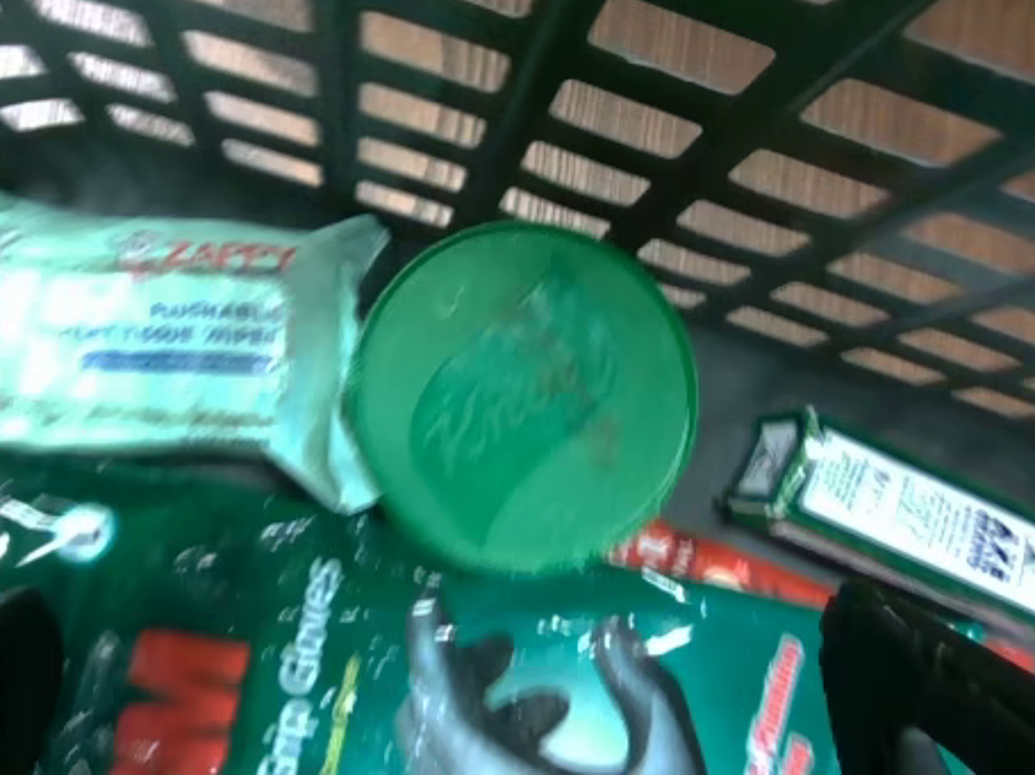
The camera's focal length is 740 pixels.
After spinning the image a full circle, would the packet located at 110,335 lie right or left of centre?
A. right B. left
B. left
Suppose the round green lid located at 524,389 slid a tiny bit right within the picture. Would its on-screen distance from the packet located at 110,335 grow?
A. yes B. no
A. yes
